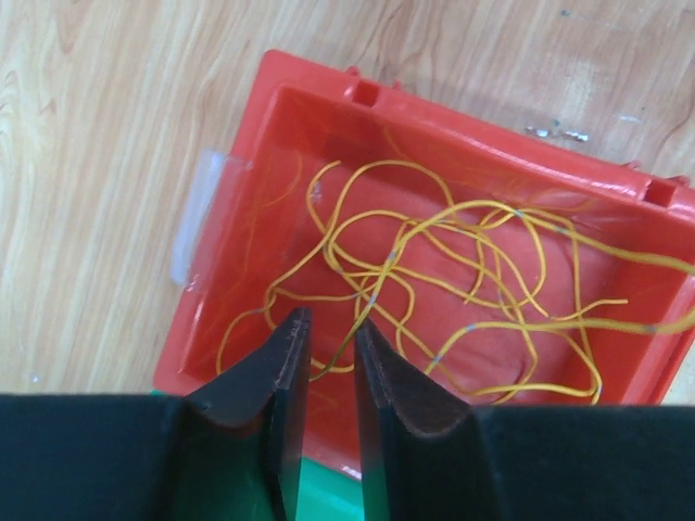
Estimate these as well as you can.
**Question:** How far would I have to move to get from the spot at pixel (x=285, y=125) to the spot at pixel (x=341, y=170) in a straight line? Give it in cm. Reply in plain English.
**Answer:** The real-world distance between the spot at pixel (x=285, y=125) and the spot at pixel (x=341, y=170) is approximately 6 centimetres.

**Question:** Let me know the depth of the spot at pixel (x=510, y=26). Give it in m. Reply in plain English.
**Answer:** In this image, the depth of the spot at pixel (x=510, y=26) is roughly 0.21 metres.

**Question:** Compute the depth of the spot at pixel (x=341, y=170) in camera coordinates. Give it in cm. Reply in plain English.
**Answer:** The spot at pixel (x=341, y=170) has a depth from the camera of 21 centimetres.

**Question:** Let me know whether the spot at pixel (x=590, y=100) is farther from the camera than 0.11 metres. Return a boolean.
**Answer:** True

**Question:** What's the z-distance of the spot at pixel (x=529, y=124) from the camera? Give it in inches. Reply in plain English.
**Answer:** The spot at pixel (x=529, y=124) has a depth from the camera of 8 inches.

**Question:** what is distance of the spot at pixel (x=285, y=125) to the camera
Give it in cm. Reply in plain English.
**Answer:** The spot at pixel (x=285, y=125) has a depth from the camera of 16 centimetres.

